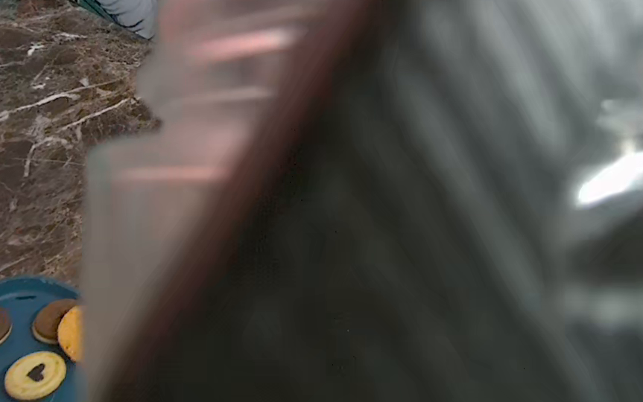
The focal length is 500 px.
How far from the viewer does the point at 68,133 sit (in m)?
0.568

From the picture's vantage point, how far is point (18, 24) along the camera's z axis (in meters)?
0.679

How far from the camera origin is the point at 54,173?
0.525 m

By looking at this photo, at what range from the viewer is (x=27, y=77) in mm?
614

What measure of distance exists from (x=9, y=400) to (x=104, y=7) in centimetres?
58.8

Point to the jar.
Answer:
(233, 40)

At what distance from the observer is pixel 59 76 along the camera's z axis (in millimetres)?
629

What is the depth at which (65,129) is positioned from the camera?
1.876 feet

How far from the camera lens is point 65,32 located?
691 mm

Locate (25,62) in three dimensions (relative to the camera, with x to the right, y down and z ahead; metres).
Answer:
(-0.316, -0.149, 0.631)

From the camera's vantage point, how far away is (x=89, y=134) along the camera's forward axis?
22.62 inches

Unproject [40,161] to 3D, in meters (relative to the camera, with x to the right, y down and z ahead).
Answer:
(-0.250, -0.038, 0.534)
